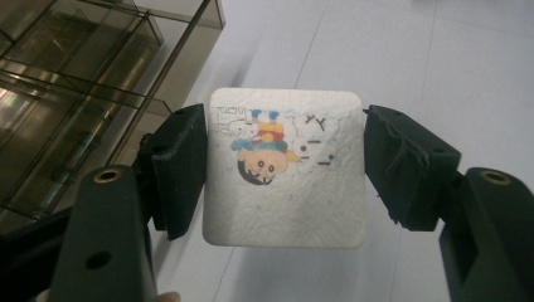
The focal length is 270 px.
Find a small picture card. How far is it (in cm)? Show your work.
Position in the image: (284, 198)
Endpoints: (283, 245), (288, 89)
Apparent size = √((288 − 283)² + (245 − 89)²) = 156 px
Actual size ≈ 5.2 cm
Distance = focal length × actual size / apparent size = 270 × 5.2 / 156 = 9.0 cm
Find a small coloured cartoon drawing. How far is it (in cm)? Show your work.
Position in the image: (266, 156)
Endpoints: (238, 156), (283, 137)
Apparent size = √((283 − 238)² + (156 − 137)²) = 49 px
Actual size ≈ 1.6 cm
Distance = focal length × actual size / apparent size = 270 × 1.6 / 49 = 8.8 cm
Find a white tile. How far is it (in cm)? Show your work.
Position in the image: (368, 54)
Endpoints: (313, 41), (425, 68)
Apparent size = √((425 − 313)² + (68 − 41)²) = 115 px
Actual size ≈ 9.0 cm
Distance = focal length × actual size / apparent size = 270 × 9.0 / 115 = 21.1 cm
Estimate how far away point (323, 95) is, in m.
0.093
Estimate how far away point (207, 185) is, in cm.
9.2
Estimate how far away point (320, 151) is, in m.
0.090
